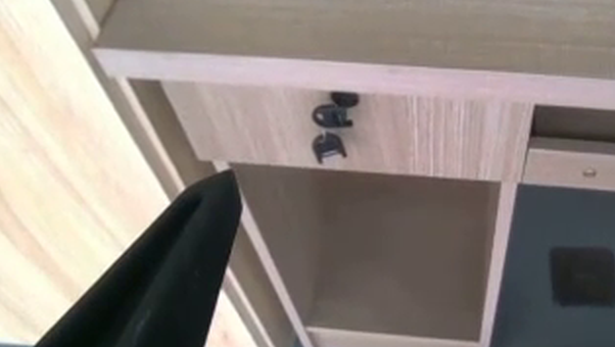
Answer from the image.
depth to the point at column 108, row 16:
20.3 inches
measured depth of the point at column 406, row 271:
39.2 inches
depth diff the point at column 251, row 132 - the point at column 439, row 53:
4.5 inches
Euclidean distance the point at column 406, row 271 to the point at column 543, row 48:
23.9 inches
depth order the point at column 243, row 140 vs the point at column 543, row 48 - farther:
the point at column 243, row 140
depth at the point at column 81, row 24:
19.7 inches
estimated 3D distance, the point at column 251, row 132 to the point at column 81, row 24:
5.7 inches
